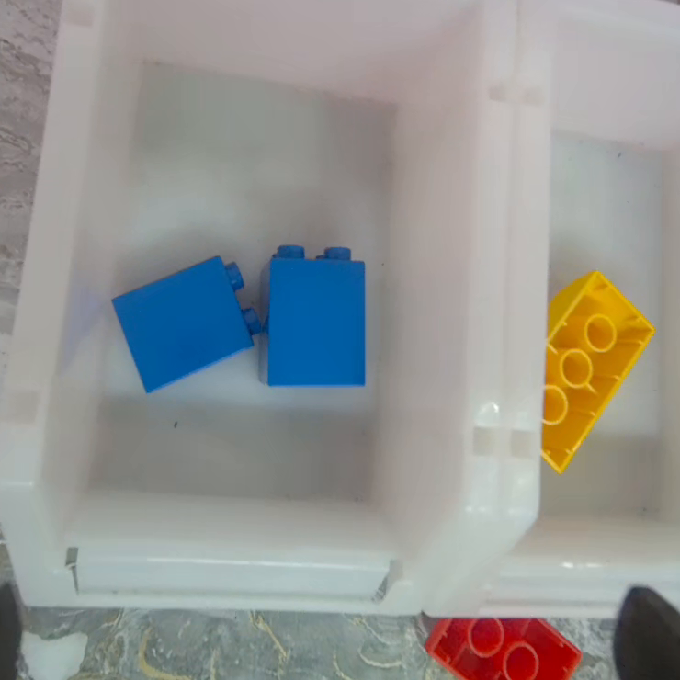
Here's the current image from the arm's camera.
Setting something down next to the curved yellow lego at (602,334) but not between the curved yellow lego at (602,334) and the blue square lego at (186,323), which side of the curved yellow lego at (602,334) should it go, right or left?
right
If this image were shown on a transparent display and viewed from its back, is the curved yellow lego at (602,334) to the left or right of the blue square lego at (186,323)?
left
